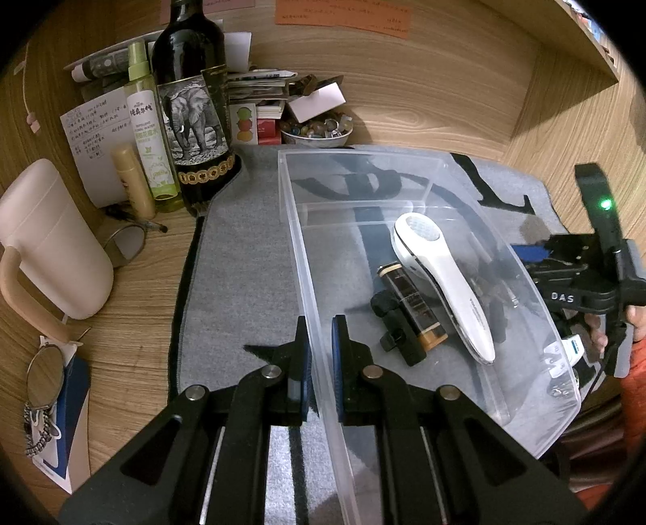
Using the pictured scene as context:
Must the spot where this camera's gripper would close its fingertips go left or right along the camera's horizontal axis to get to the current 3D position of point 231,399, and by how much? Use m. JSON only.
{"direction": "left", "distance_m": 0.030}

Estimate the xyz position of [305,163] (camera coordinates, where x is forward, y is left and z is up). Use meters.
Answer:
(0.196, 0.016, 0.082)

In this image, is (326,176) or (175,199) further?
(175,199)

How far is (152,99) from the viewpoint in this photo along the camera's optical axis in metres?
0.16

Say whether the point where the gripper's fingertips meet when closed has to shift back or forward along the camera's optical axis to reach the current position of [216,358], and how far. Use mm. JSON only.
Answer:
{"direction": "forward", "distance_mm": 29}

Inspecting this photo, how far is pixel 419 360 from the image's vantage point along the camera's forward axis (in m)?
0.16

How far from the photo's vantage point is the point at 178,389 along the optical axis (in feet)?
0.47

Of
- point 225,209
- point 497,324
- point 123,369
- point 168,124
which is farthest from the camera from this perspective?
point 225,209

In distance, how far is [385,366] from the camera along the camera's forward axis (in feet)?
0.55

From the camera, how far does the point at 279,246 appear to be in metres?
0.23

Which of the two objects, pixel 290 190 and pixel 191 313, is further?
pixel 191 313

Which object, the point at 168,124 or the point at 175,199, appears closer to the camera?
the point at 168,124

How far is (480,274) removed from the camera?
7.26 inches

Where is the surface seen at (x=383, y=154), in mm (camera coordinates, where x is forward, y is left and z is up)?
(205, -53, 96)

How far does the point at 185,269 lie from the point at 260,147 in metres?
0.17

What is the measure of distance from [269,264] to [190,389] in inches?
6.12

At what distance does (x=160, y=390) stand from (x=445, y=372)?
225 mm

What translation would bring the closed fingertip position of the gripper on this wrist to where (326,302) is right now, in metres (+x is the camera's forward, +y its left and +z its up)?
(0.066, -0.002, 0.003)

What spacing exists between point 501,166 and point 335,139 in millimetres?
360

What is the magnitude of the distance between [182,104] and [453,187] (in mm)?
257

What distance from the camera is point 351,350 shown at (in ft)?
0.30

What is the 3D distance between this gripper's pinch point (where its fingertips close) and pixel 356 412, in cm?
6.6

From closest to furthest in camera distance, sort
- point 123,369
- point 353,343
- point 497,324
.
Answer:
point 353,343
point 123,369
point 497,324

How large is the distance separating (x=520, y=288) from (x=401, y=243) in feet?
0.36

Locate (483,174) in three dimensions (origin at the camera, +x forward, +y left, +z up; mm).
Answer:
(367, -292, 160)

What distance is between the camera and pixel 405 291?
0.19 metres

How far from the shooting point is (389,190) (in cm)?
24.2
